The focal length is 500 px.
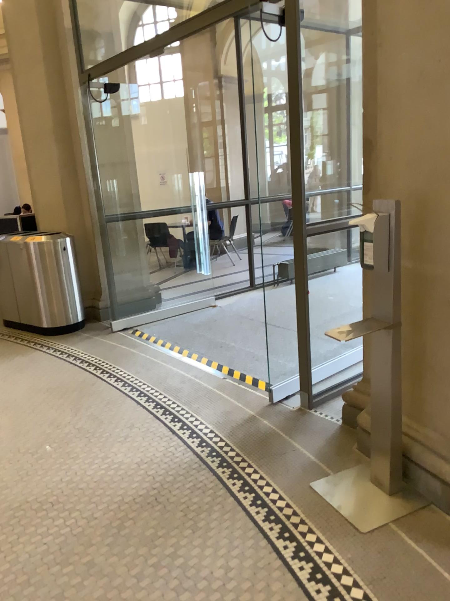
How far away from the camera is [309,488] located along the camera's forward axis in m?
2.39

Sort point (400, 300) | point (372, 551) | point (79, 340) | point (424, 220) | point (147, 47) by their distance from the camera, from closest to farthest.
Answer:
point (372, 551) → point (424, 220) → point (400, 300) → point (147, 47) → point (79, 340)

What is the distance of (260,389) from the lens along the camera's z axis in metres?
3.52

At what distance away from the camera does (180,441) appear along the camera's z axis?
9.55 feet

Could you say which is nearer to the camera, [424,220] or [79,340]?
[424,220]

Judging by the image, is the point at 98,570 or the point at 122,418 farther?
the point at 122,418

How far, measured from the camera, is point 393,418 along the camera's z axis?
2246mm

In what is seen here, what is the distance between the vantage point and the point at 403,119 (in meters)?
2.12

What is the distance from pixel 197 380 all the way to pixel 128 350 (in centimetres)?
104

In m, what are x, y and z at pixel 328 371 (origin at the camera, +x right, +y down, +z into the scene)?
(0.76, 0.53, 3.67)

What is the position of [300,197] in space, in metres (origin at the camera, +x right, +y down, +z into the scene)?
(0.43, -0.58, 2.86)

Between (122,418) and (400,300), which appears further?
(122,418)

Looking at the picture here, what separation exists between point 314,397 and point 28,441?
1.83m

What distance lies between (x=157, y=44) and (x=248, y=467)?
9.98 feet

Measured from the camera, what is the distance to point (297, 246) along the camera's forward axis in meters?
2.94

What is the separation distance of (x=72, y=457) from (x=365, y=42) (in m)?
2.61

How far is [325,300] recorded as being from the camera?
4.98 meters

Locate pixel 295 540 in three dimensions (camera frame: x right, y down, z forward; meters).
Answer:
(0.29, 1.00, 2.07)

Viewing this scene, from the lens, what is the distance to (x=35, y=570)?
79.4 inches

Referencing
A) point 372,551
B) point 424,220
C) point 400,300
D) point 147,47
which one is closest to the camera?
point 372,551

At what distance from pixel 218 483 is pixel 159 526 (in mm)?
384

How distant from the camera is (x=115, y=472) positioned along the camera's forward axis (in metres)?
2.65

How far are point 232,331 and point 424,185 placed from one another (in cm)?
296
